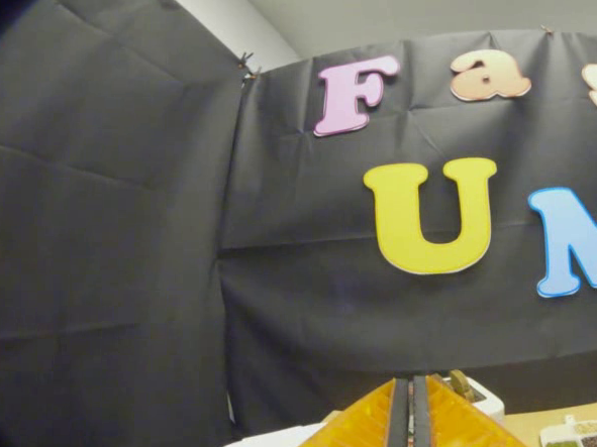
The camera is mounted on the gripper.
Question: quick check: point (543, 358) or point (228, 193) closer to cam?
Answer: point (543, 358)

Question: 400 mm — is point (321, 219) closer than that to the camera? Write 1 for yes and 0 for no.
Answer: 0

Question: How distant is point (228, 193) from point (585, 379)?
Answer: ~1339 mm

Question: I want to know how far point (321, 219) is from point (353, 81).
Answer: ~603 mm

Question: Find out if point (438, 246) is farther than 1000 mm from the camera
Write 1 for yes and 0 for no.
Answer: 0

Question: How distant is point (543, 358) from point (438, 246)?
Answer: ~441 mm

